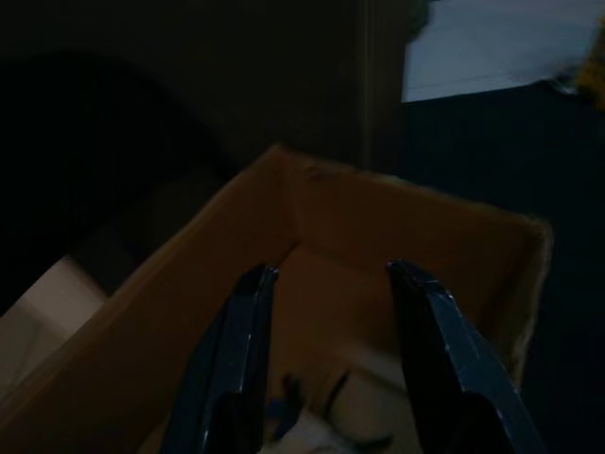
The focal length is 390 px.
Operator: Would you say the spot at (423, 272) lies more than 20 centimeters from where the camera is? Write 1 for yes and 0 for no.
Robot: 0
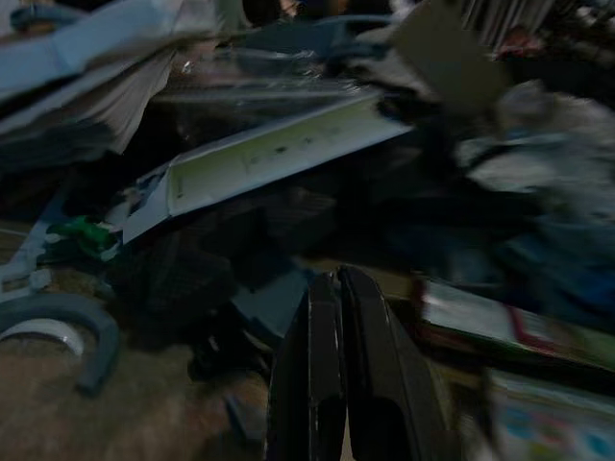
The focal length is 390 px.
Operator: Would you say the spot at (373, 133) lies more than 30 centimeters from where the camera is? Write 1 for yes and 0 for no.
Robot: 0
